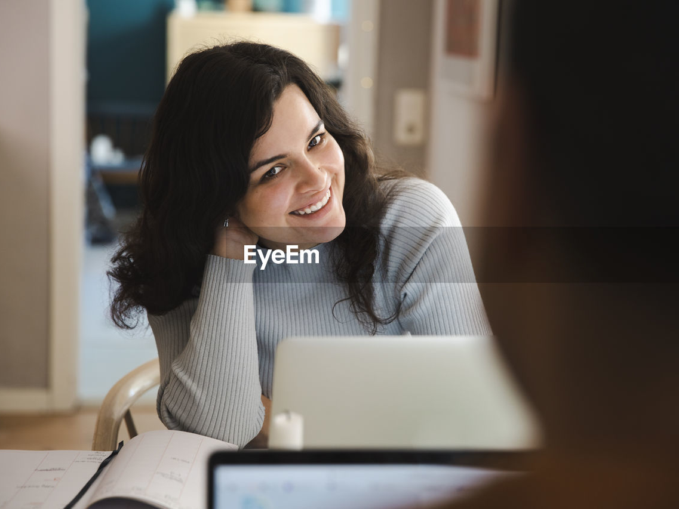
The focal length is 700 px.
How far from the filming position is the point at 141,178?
0.95m

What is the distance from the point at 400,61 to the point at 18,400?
1.51 m

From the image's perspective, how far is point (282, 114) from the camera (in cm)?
83

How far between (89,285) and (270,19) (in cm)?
220

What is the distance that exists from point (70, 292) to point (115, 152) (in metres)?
2.79

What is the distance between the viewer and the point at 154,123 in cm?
89

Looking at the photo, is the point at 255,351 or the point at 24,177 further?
the point at 24,177

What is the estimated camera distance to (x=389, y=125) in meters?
2.10

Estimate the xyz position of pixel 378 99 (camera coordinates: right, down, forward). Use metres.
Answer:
(0.12, -0.46, 2.09)

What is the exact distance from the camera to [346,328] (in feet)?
3.04

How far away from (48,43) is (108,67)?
3.01m

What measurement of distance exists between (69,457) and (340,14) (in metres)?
4.69

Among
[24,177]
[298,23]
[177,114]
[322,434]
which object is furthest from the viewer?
[298,23]

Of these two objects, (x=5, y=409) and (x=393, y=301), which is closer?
(x=393, y=301)

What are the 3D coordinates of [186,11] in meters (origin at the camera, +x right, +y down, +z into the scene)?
(-0.99, -1.58, 4.56)

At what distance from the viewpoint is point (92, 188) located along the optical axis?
3.93m

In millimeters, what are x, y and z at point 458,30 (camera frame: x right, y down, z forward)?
(283, -532, 1667)

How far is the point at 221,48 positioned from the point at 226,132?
126 mm

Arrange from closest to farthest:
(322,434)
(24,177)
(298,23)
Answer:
1. (322,434)
2. (24,177)
3. (298,23)

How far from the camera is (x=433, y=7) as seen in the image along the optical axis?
2041 mm

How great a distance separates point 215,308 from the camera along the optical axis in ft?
2.92

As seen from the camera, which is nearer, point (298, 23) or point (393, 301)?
point (393, 301)

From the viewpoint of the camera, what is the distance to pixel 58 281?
6.71 ft
